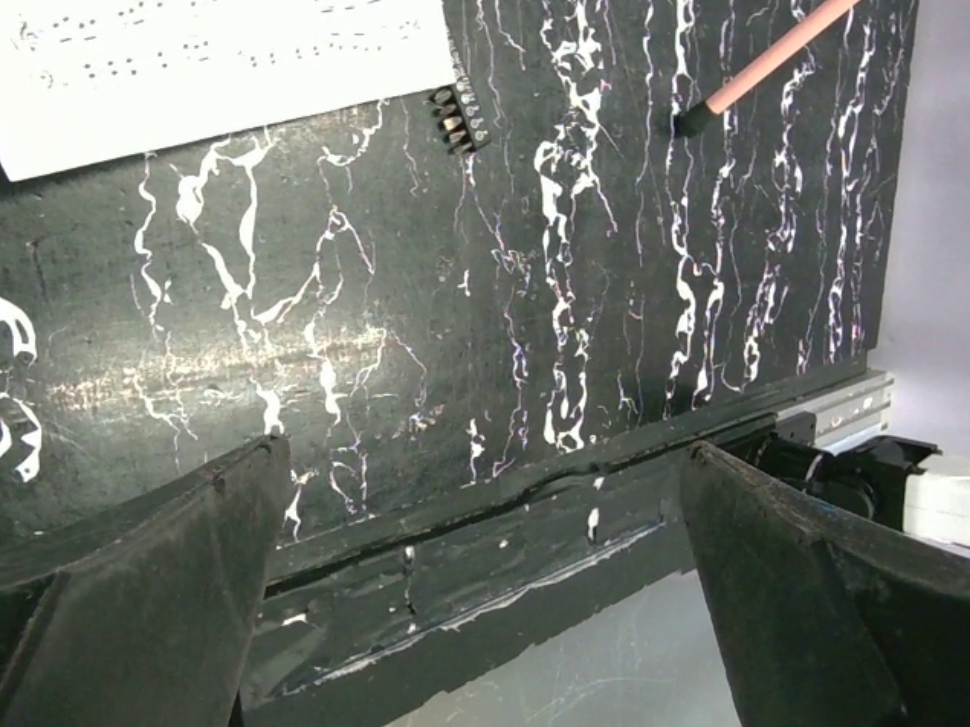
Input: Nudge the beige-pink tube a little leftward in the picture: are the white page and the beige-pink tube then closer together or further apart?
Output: Closer together
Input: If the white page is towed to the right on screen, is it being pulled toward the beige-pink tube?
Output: Yes
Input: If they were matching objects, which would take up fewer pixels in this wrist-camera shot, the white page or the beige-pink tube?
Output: The beige-pink tube
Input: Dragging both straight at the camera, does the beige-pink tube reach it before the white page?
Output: No
